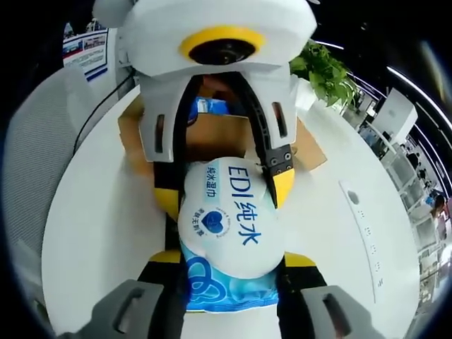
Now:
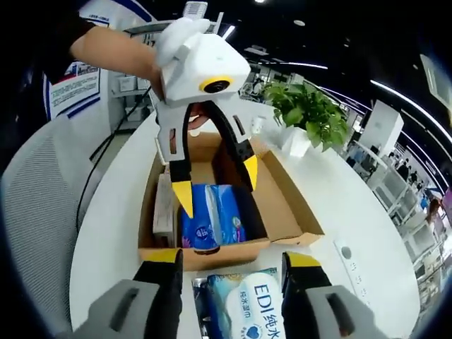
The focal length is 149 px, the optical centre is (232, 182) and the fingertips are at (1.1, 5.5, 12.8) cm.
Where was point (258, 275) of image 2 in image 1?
[237, 159]
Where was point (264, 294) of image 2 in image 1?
[241, 176]
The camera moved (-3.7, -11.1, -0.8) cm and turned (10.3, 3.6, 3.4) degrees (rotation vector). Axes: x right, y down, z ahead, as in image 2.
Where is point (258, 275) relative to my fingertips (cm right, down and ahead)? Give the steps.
Same point in image 1: (237, 159)
Lens distortion: too large to triangulate
Estimated depth ~ 15.5 cm
Right of the camera ~ 3.1 cm
Down from the camera ~ 11.4 cm
From the fingertips = (right, down, depth) - fingertips = (3.1, 11.4, 15.5) - (1.1, 5.5, 12.8) = (2.0, 5.9, 2.7) cm
Would the fingertips close on that exact spot? no
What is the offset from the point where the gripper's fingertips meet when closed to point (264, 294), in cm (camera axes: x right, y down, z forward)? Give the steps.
Same point in image 1: (241, 176)
Lens distortion: too large to triangulate
Estimated depth ~ 13.6 cm
Right of the camera ~ 3.7 cm
Down from the camera ~ 13.0 cm
From the fingertips = (right, down, depth) - fingertips = (3.7, 13.0, 13.6) - (1.1, 5.5, 12.8) = (2.6, 7.5, 0.8) cm
Would the fingertips close on that exact spot? no
